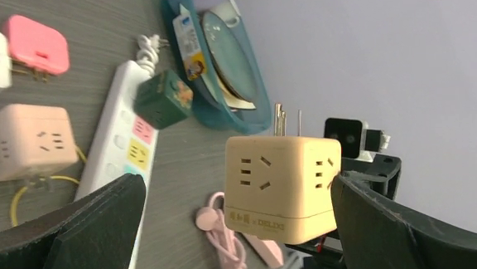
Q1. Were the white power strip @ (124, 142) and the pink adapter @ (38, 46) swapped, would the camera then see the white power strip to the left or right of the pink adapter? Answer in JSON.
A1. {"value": "left"}

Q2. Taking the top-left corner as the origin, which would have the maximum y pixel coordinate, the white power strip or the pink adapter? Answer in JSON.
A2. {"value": "the white power strip"}

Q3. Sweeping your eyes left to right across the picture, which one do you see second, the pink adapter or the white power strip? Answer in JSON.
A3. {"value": "the white power strip"}

